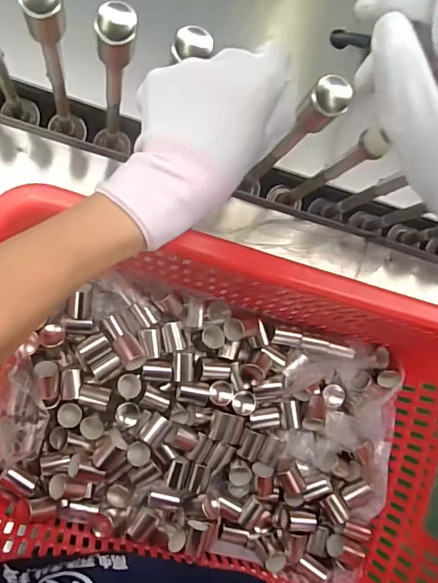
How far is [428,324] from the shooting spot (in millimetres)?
466

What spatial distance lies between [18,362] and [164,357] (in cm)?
16.1

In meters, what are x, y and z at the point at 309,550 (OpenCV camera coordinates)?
(0.104, 0.306, 0.559)

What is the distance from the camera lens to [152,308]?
1.761ft

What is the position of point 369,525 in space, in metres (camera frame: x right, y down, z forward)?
(0.173, 0.277, 0.571)

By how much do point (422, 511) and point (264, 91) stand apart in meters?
0.457

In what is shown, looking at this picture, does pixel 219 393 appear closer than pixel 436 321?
No

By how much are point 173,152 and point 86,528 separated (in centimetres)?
41.2

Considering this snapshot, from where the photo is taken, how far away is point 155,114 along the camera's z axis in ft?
1.006

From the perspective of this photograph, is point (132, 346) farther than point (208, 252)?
Yes

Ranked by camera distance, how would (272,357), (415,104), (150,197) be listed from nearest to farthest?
(415,104) → (150,197) → (272,357)

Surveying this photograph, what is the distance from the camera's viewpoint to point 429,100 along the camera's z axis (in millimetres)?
256

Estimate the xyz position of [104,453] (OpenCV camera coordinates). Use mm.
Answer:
(-124, 174, 491)

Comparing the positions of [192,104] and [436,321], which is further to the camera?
[436,321]

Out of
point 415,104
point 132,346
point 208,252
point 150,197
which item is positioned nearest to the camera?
point 415,104

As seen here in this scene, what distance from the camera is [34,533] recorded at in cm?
46.2

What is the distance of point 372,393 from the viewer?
1.990ft

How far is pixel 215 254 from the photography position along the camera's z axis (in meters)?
0.448

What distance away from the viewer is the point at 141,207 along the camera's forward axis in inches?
11.68

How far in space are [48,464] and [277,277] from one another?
1.059ft

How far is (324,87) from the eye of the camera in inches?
13.60

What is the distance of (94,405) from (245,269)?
223 mm

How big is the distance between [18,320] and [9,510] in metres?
0.317
